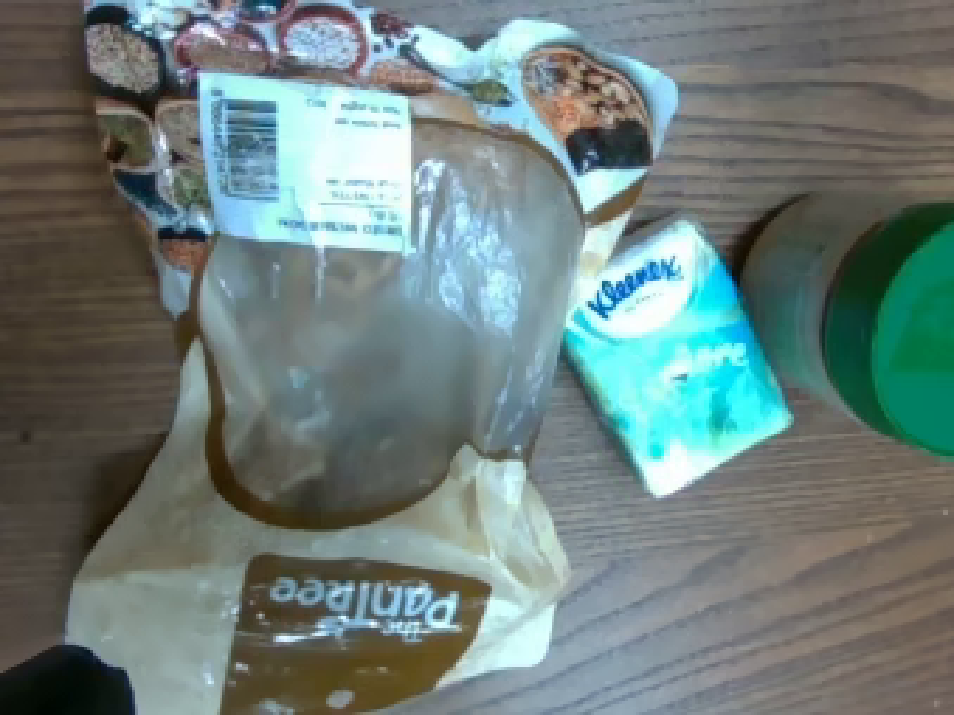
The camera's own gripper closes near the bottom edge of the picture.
Question: Please estimate the fingertips' distance from the teal tissue pack located at (659, 344). Give it in cm. Just the number.
Answer: 19

Question: Tell me the along-axis distance from the gripper's tips to the green-lidded jar located at (918, 302). Give it in cm. Just the number.
Answer: 14

Question: Determine the left-right offset of the green-lidded jar located at (918, 302) from the fingertips. Give it in cm. Just the number. Count right as positive.
Answer: 9

